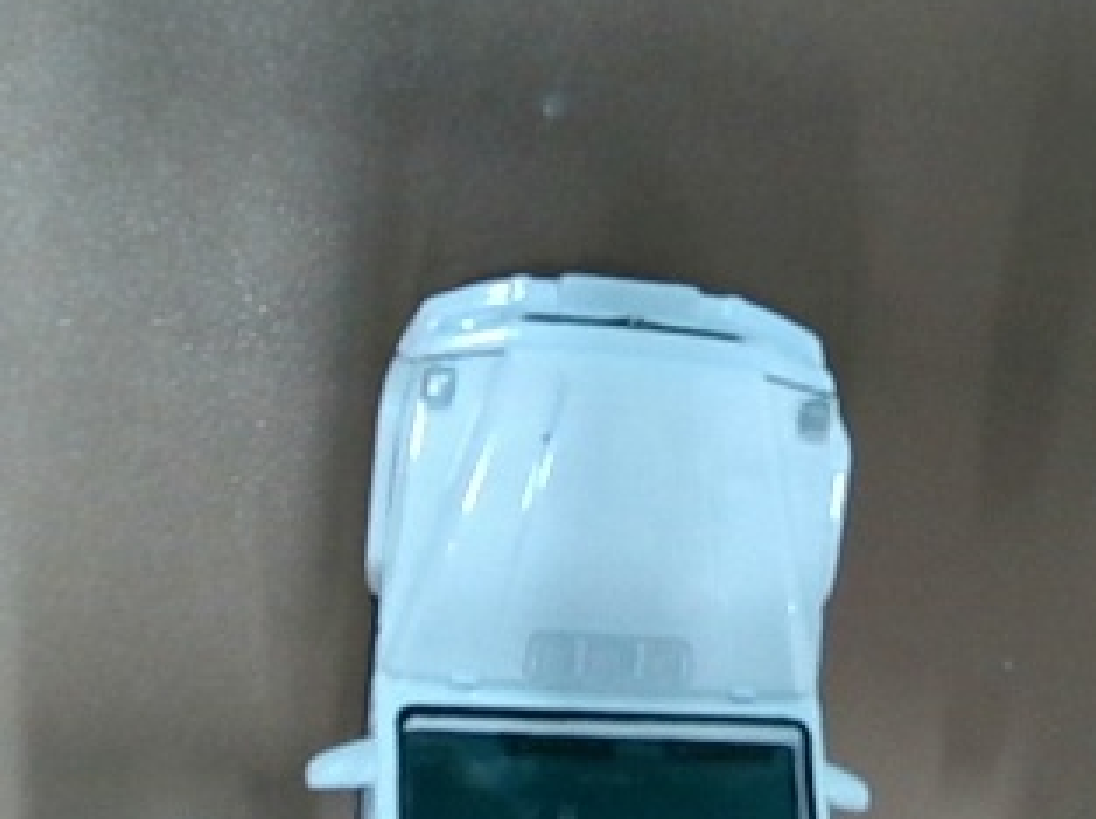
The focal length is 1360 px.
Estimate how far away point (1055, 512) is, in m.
0.178
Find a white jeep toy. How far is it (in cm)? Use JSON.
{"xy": [607, 593], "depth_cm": 13.8}
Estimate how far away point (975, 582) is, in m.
0.179
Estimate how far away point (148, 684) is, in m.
0.163
